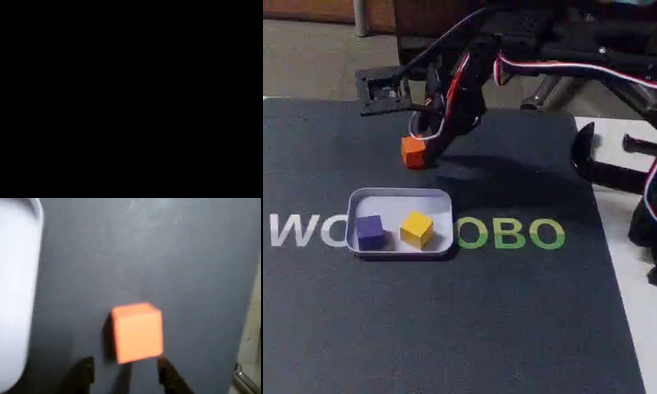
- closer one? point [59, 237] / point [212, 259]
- Point [59, 237].
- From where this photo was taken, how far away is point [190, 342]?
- Roughly 11.7 cm.
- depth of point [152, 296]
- Roughly 10.5 cm.
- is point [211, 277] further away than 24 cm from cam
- No.
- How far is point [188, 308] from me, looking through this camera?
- Roughly 11.1 cm.
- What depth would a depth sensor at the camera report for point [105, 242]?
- Roughly 9.3 cm.
